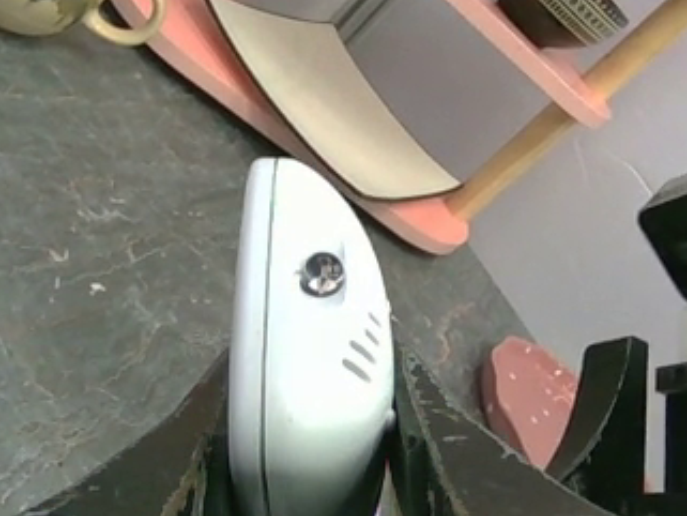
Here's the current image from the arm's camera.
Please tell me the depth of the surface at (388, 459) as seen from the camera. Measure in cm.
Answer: 12.0 cm
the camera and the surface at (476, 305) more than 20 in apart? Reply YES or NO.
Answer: YES
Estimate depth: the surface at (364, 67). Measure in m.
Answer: 0.987 m
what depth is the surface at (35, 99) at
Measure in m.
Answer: 0.490 m
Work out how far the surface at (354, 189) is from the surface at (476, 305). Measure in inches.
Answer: 8.4 in
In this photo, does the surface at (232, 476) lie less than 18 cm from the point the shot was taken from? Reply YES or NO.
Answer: YES
